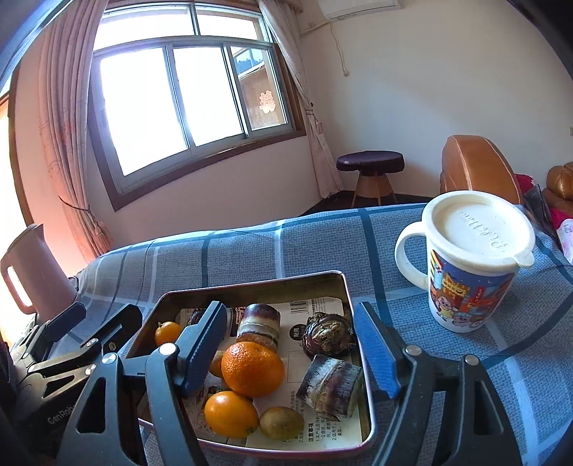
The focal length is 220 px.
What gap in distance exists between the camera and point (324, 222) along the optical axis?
253 mm

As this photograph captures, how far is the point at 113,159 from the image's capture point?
854mm

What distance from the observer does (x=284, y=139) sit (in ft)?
6.012

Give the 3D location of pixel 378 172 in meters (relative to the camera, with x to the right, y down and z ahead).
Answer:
(0.747, -0.618, 1.651)

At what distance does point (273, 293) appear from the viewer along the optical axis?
0.213 metres

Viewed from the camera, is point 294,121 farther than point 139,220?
Yes

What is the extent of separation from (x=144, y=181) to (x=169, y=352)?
133.1 centimetres

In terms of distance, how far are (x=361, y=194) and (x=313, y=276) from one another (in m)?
1.823

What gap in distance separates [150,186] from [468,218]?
4.455 feet

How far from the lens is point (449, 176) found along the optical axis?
1.103m

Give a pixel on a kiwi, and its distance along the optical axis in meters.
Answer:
[281,422], 0.106 meters

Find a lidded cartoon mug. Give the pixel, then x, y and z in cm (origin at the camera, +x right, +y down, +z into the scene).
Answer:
[473, 265], at (11.1, 1.1, 9.8)

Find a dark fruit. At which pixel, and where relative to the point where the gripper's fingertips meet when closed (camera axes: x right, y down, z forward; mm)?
[328, 339], offset (29, 34, 27)

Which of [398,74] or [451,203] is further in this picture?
[398,74]

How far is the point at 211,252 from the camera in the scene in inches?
11.06

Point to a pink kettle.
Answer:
(32, 272)

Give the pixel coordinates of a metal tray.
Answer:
(345,299)

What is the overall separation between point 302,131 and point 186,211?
1418 millimetres

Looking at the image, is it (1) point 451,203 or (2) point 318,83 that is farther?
(2) point 318,83

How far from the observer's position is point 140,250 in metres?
0.329

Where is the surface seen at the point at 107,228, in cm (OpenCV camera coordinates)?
(-90.0, -9.0, 81.3)

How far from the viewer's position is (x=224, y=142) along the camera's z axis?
146.3 cm
